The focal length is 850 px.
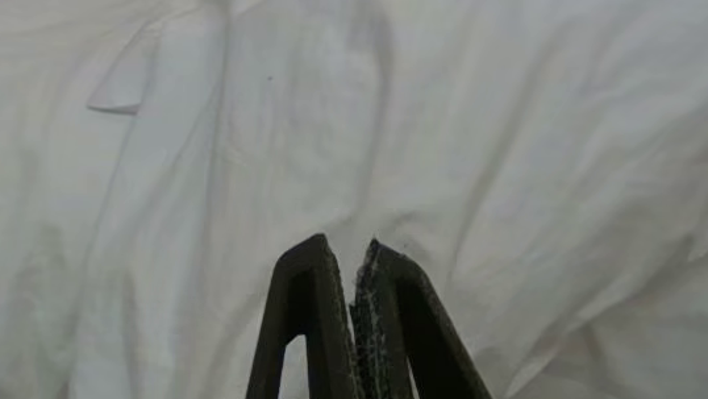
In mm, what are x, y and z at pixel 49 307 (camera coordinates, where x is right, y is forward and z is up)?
(-163, 439, -57)

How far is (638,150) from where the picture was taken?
1.359 feet

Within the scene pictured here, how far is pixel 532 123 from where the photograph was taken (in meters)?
0.41

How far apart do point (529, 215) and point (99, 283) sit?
21.2cm

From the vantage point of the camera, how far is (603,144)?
41.1cm

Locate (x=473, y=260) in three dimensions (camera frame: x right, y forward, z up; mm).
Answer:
(54, 398, -29)

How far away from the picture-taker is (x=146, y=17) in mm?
549

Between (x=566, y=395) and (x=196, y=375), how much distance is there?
0.764ft

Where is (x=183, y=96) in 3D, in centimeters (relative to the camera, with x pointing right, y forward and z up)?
(-9.4, 46.6, 5.5)

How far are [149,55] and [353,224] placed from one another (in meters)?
0.19

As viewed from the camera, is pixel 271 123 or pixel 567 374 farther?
pixel 567 374

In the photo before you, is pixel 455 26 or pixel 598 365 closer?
pixel 455 26

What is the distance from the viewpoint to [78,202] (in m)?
0.45

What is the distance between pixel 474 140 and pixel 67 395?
0.23 metres

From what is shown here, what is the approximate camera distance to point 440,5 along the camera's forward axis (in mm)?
419

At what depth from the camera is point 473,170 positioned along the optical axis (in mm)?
397

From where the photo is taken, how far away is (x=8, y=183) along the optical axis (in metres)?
0.46

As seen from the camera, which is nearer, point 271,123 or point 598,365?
point 271,123

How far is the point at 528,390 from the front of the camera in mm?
509

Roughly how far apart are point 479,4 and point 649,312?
7.71 inches

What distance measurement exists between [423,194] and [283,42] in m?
0.11
